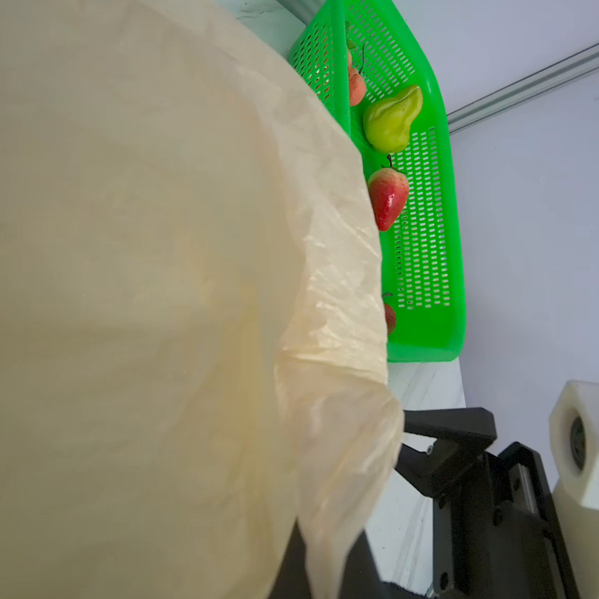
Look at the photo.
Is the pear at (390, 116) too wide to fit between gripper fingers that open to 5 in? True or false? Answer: false
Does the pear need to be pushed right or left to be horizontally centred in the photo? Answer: left
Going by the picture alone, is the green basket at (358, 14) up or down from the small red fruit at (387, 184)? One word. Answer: up
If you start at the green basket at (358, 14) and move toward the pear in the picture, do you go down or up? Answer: down
